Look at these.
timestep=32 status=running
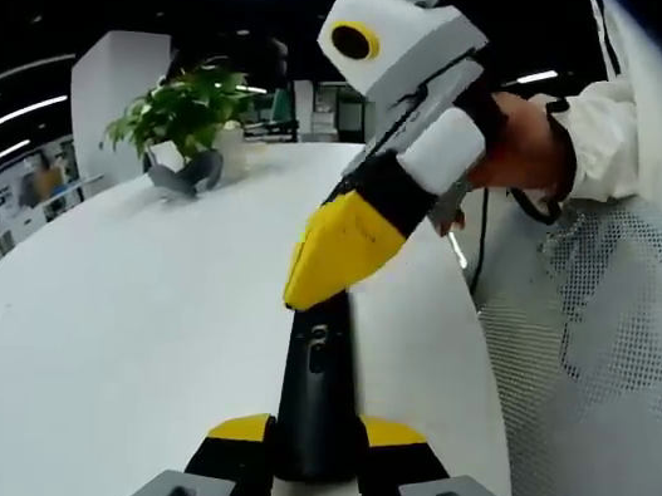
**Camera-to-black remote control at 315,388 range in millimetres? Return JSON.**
{"estimate_mm": 106}

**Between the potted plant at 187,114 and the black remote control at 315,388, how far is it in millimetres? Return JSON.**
{"estimate_mm": 585}

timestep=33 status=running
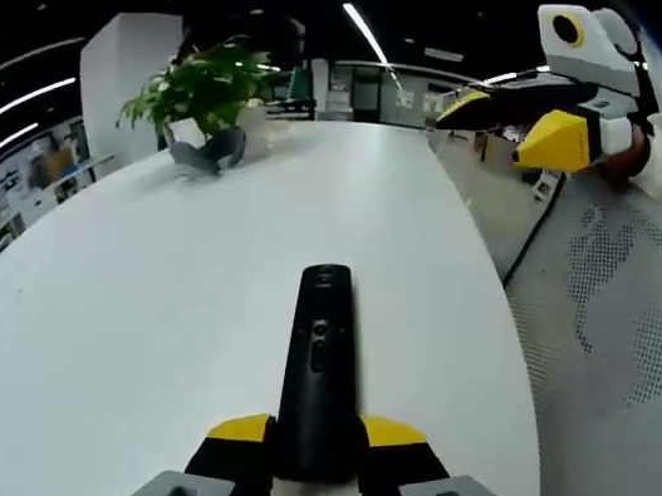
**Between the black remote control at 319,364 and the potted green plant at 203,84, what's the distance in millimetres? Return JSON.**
{"estimate_mm": 578}

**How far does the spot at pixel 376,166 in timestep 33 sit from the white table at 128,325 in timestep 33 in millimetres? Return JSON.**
{"estimate_mm": 492}

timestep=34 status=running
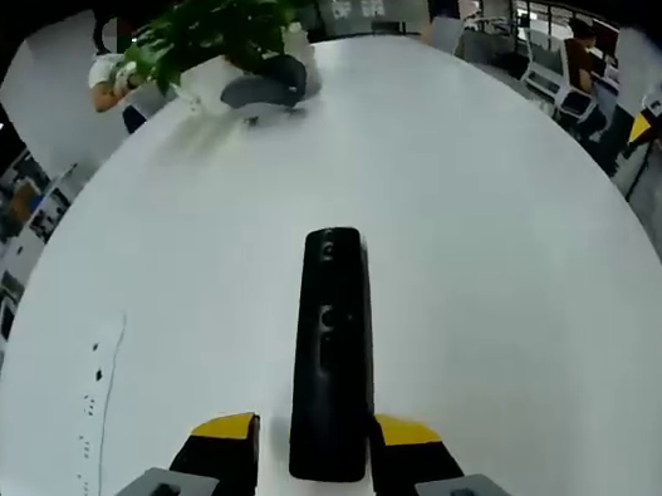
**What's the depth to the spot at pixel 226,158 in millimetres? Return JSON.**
{"estimate_mm": 313}

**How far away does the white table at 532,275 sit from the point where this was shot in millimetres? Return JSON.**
{"estimate_mm": 144}

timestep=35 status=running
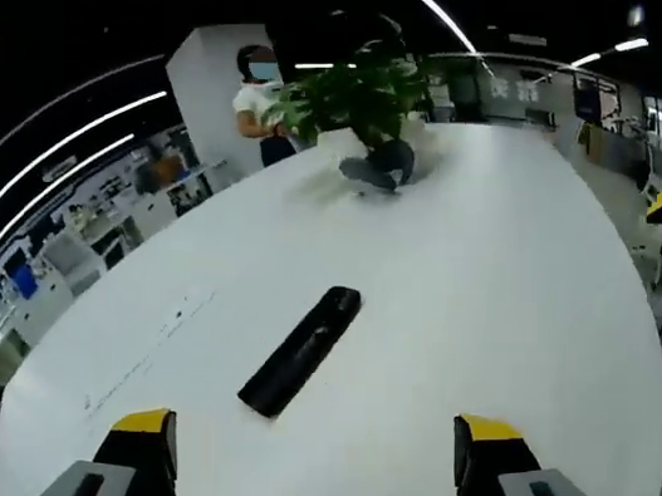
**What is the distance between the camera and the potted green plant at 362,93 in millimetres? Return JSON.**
{"estimate_mm": 465}

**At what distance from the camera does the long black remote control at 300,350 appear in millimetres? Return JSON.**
{"estimate_mm": 217}

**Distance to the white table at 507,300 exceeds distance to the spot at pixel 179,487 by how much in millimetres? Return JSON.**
{"estimate_mm": 98}

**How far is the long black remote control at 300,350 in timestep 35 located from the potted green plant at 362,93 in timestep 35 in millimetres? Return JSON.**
{"estimate_mm": 479}

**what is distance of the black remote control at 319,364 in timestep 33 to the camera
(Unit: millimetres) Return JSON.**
{"estimate_mm": 117}

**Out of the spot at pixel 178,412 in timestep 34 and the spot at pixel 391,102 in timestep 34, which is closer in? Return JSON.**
{"estimate": "spot at pixel 178,412 in timestep 34"}

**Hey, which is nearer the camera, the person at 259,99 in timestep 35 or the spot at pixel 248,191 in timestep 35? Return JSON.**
{"estimate": "spot at pixel 248,191 in timestep 35"}

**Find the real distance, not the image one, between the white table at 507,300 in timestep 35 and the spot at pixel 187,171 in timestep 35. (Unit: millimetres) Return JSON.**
{"estimate_mm": 2939}

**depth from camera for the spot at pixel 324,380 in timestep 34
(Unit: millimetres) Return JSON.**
{"estimate_mm": 121}

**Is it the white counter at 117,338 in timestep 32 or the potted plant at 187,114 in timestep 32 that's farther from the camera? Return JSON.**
{"estimate": "potted plant"}

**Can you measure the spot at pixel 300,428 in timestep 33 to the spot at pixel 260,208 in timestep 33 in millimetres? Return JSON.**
{"estimate_mm": 285}

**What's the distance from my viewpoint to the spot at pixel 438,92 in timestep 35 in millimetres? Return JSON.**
{"estimate_mm": 4732}

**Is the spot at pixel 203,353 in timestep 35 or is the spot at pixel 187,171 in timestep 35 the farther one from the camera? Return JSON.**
{"estimate": "spot at pixel 187,171 in timestep 35"}

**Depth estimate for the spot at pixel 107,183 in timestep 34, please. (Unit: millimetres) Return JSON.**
{"estimate_mm": 445}

